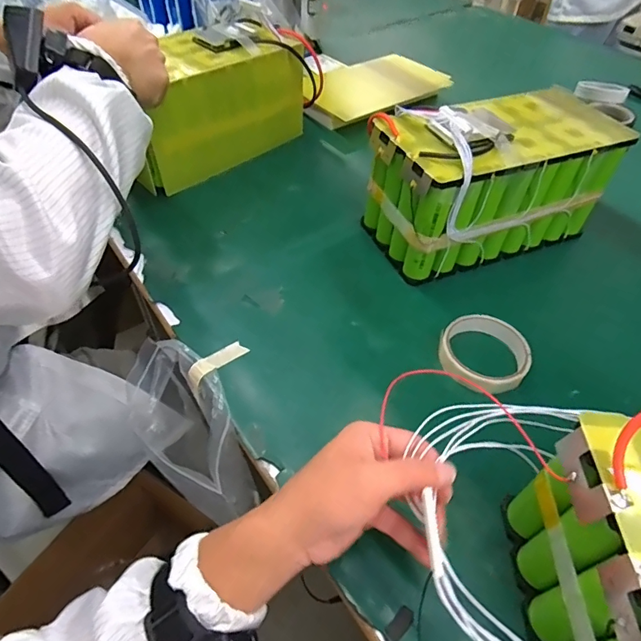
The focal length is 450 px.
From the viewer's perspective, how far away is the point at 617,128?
52.3 cm

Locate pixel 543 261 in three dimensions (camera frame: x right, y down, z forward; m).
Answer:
(0.292, -0.078, 0.593)

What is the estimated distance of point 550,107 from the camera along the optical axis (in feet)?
1.77

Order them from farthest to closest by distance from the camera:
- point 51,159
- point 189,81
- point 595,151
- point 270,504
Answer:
point 189,81 → point 595,151 → point 51,159 → point 270,504

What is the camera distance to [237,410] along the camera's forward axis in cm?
41.6

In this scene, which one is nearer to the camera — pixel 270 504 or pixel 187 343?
pixel 270 504

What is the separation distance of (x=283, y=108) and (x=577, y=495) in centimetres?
65.0

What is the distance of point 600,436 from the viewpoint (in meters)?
0.26

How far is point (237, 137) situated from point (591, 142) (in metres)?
0.46

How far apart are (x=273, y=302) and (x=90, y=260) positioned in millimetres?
207

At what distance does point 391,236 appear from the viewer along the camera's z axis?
1.824ft

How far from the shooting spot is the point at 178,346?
471 mm

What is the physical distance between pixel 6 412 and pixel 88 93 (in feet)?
1.25

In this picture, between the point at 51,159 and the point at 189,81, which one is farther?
the point at 189,81

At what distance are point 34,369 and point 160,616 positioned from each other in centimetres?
43.1

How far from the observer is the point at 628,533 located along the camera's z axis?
22.5 cm

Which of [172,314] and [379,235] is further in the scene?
[379,235]

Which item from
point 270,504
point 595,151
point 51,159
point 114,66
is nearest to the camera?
point 270,504

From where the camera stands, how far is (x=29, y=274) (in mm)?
328

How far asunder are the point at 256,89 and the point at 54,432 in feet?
1.76

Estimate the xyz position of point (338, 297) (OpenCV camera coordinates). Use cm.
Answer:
(2.2, -2.7, 53.3)

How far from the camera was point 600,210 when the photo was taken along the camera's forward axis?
695 mm

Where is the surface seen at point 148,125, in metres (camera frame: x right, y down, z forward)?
(-0.163, -0.185, 0.429)
